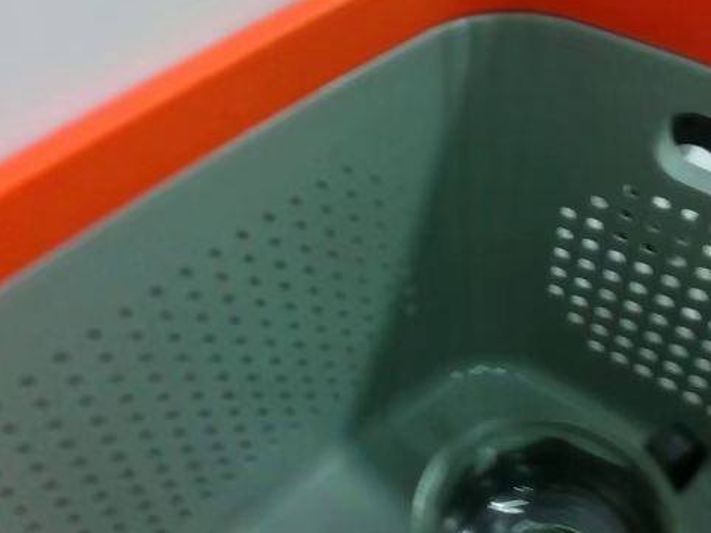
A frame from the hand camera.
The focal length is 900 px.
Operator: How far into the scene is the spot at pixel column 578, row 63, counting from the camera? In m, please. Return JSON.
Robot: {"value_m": 0.272}
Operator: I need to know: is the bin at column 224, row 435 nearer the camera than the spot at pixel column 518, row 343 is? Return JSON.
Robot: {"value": true}
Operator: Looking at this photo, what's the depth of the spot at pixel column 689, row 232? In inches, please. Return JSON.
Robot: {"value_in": 11.2}
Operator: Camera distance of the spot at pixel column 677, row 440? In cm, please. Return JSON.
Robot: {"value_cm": 26.3}
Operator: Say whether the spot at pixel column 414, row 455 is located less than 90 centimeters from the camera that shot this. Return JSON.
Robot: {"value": true}
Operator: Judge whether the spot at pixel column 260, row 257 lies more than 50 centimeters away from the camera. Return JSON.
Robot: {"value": false}
